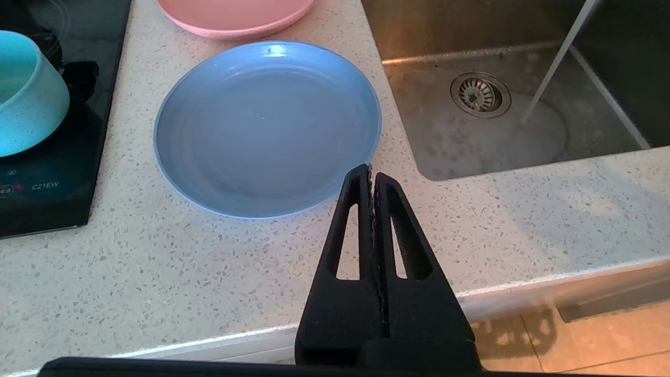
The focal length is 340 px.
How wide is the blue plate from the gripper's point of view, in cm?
19.2 cm

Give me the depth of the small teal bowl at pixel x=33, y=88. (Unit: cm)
26.8 cm

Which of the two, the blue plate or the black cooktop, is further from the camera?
the black cooktop

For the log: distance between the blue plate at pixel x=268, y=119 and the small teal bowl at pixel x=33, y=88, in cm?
18.5 cm

